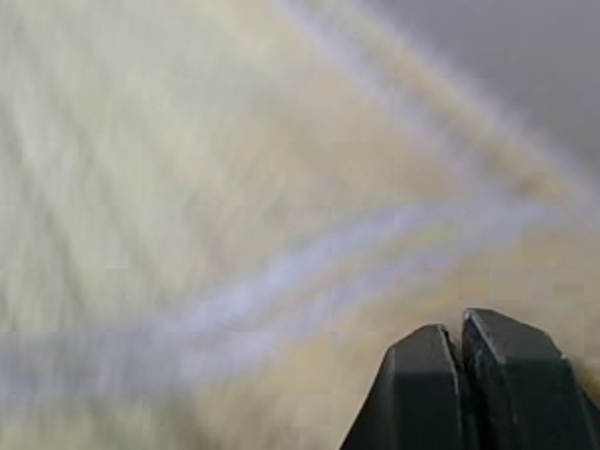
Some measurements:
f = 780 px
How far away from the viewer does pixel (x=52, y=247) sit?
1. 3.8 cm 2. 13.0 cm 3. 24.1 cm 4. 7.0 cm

2. 13.0 cm

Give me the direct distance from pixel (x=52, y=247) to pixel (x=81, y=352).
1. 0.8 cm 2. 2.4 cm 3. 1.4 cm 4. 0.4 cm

2. 2.4 cm

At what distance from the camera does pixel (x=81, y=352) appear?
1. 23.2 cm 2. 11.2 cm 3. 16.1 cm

2. 11.2 cm

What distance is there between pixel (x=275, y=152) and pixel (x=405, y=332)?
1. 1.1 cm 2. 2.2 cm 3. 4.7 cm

3. 4.7 cm

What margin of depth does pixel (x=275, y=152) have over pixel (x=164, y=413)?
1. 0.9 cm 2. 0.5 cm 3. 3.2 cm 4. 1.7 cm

3. 3.2 cm

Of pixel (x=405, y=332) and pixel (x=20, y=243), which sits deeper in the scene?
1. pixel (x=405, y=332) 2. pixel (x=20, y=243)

2. pixel (x=20, y=243)

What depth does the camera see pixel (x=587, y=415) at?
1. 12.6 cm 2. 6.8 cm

2. 6.8 cm

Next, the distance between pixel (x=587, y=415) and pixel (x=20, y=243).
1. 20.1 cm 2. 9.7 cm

2. 9.7 cm

